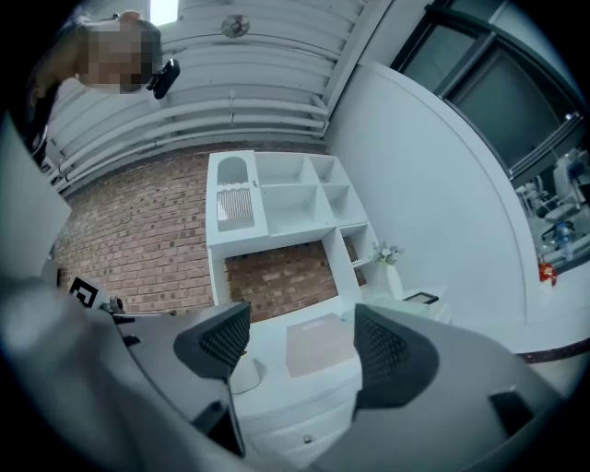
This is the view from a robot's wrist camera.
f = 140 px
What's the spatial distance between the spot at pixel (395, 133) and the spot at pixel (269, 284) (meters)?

approx 1.462 meters

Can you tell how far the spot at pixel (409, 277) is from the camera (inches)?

The spot at pixel (409, 277) sits about 34.5 inches away.

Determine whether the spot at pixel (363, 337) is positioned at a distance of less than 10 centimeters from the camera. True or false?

True.

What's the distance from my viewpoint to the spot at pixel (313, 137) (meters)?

Around 1.540 meters.

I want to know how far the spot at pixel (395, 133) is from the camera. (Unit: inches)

The camera is 31.3 inches from the spot at pixel (395, 133).

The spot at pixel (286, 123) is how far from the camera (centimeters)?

The depth is 120.3 centimeters.

